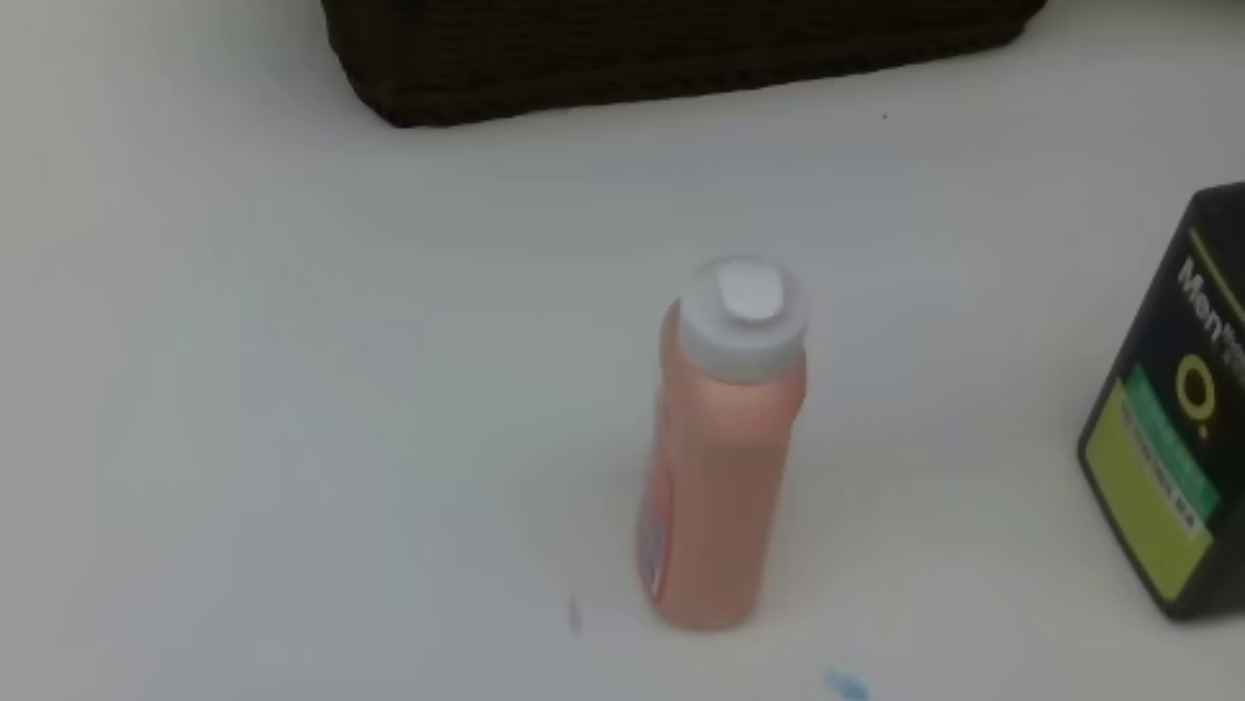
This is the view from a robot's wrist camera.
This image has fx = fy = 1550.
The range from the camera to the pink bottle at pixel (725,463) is 36.2 centimetres.
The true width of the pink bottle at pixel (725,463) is 3.3 centimetres.
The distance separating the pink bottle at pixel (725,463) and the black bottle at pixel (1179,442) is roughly 12.2 centimetres.
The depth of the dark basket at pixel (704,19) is 51.5 centimetres.
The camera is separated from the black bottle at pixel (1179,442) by 39.1 centimetres.
